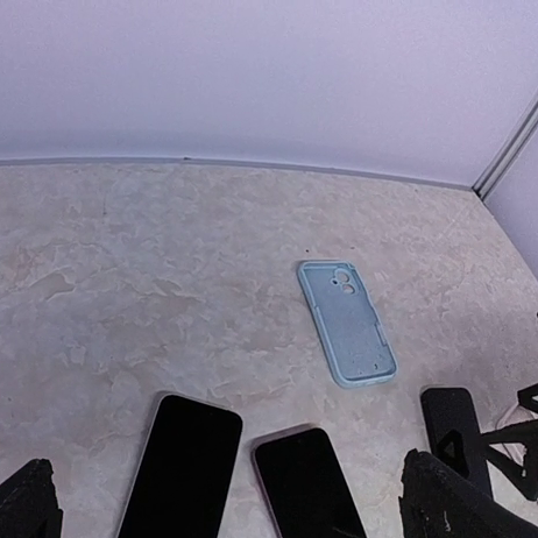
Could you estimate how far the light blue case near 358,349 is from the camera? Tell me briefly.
Looks like 40.4 cm.
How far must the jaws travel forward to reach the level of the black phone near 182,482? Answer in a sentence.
I'd say 12.4 cm.
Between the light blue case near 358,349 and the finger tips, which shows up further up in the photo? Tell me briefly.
The light blue case near 358,349 is further up in the photo.
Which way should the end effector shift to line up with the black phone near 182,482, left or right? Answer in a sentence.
It's left for the black phone near 182,482.
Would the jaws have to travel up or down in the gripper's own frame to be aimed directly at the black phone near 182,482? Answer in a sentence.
In the tool frame, the vertical direction toward the black phone near 182,482 is down.
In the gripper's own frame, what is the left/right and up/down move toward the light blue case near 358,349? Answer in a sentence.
Move the gripper 13.8 cm to the right and 15.5 cm down.
